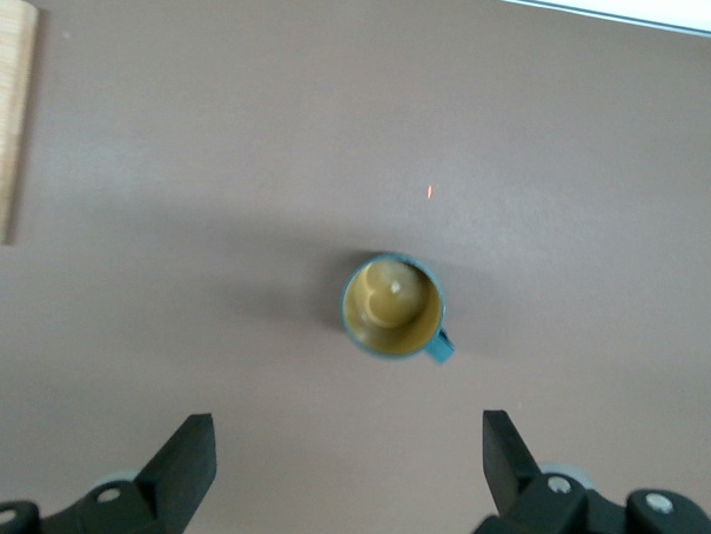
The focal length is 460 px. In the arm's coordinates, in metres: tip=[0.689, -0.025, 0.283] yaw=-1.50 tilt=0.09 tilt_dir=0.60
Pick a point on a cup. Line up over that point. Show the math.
Cup: at (393, 307)
Going straight down, the gripper lands at: (379, 303)
Offset right in the image ≈ 0.014 m
Offset up in the image ≈ -0.004 m
Image right, in the arm's axes = (cos(yaw), sin(yaw)) = (cos(-1.50), sin(-1.50)) = (0.071, -0.997)
Image up, in the arm's axes = (-sin(yaw), cos(yaw)) = (0.997, 0.071)
Move = offset right * image right + offset up * image up = 0.014 * (0.071, -0.997) + (-0.004) * (0.997, 0.071) = (-0.003, -0.014) m
Goal = tip + move = (0.689, -0.025) + (-0.003, -0.014) = (0.686, -0.039) m
Distance to move = sqrt((-0.003)^2 + (-0.014)^2) = 0.014 m
Already lined up (within 0.02 m)? 0.014 < 0.02, so yes
